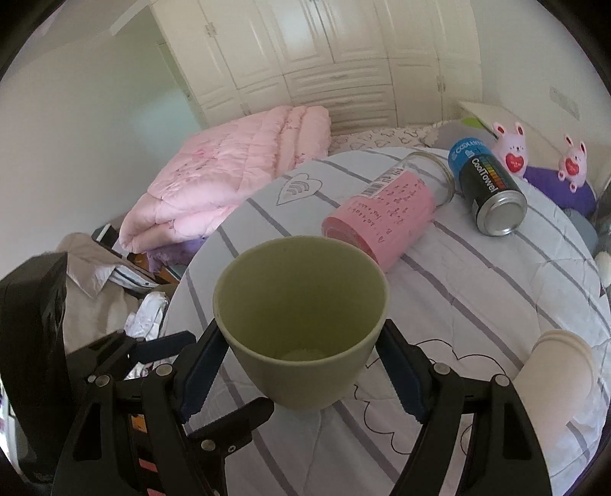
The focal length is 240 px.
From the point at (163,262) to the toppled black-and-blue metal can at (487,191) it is 1.281 m.
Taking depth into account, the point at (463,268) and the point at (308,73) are 1.833 m apart.
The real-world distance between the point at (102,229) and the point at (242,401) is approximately 2.234 m.
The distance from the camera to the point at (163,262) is 1.082 m.
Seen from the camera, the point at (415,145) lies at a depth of 1.070 m.
